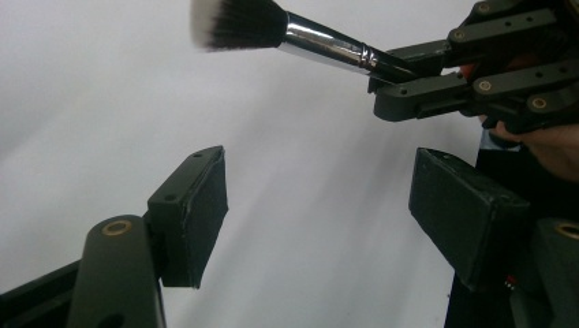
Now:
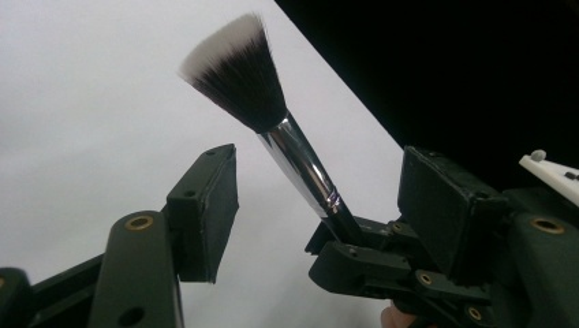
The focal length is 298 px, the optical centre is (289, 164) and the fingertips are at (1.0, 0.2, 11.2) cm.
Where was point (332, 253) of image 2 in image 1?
[384, 96]
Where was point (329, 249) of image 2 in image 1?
[381, 93]
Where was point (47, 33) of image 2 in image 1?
out of view
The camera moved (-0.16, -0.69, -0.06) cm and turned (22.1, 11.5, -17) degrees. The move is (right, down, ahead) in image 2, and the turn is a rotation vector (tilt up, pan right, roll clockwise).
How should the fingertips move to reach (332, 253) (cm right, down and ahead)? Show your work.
Match in image 1: (384, 96)
Lens distortion: small, but the parallax is too slight for a reliable depth
Depth ≈ 12.4 cm
Right of the camera = (x − centre x) × depth ÷ focal length = (332 − 289) × 12.4 ÷ 298 = 1.8 cm
Down from the camera = (y − centre y) × depth ÷ focal length = (253 − 164) × 12.4 ÷ 298 = 3.7 cm
From the fingertips = (right, down, depth) − fingertips = (1.8, 3.7, 12.4) − (1.0, 0.2, 11.2) = (0.8, 3.5, 1.2) cm
Between the fingers? no
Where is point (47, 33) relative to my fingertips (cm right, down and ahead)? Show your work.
Match in image 1: out of view, so can't triangulate
Depth ≈ 21.5 cm
Right of the camera ≈ -17.7 cm
Down from the camera ≈ -9.6 cm
From the fingertips = (right, down, depth) − fingertips = (-17.7, -9.6, 21.5) − (1.0, 0.2, 11.2) = (-18.7, -9.8, 10.3) cm
Between the fingers? no
